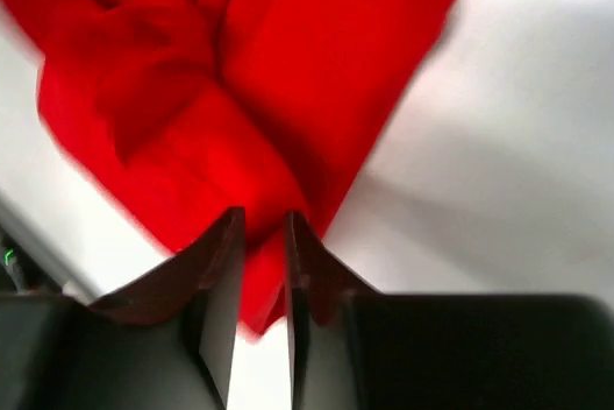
In the direction the gripper is pointing, how far off is the red cloth @ (234, 34)? Approx. 4.0 in
Relative to the TCP, is the red cloth @ (234, 34) off to the right? Reply YES or NO. NO
